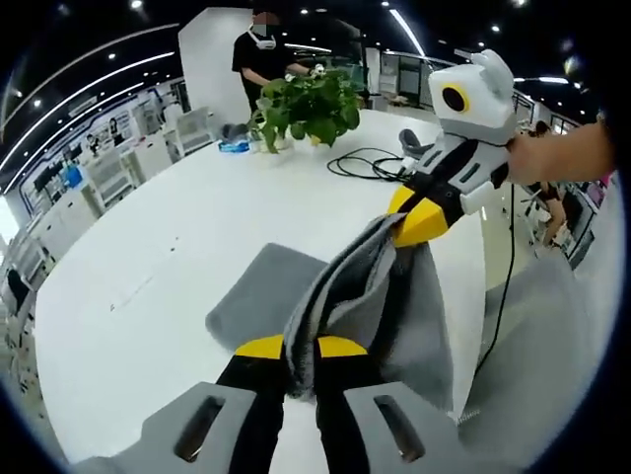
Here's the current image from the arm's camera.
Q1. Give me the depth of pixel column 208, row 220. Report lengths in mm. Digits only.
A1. 452

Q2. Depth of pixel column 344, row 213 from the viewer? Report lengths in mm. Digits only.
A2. 440

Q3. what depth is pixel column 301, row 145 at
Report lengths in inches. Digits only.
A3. 30.1

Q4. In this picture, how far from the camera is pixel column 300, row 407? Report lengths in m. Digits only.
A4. 0.188

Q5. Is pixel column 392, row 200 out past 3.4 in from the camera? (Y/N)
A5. Y

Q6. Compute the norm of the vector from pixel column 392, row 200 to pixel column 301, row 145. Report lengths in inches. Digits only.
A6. 27.1

